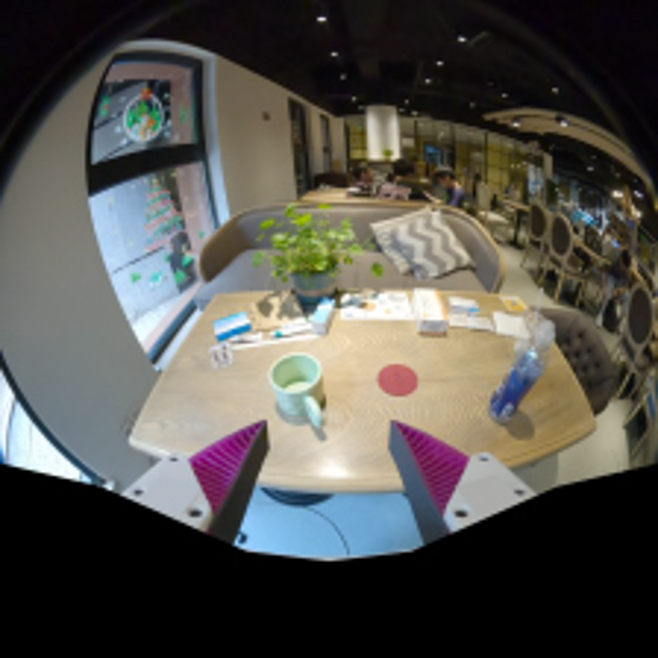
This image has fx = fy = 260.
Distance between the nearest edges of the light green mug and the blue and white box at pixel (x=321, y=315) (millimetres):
155 mm
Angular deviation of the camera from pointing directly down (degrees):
51°
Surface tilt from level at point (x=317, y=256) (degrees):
48°
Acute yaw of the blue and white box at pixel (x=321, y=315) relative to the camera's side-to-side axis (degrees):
76°
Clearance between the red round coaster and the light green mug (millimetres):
127 mm
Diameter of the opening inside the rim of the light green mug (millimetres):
95 mm
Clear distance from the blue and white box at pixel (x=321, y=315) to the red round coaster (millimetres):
187 mm
